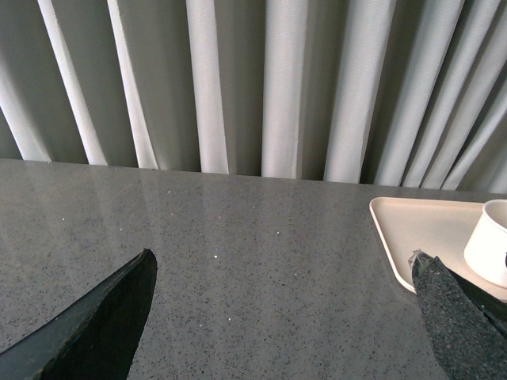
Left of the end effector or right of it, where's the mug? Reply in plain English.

Right, no doubt.

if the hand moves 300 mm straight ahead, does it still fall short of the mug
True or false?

false

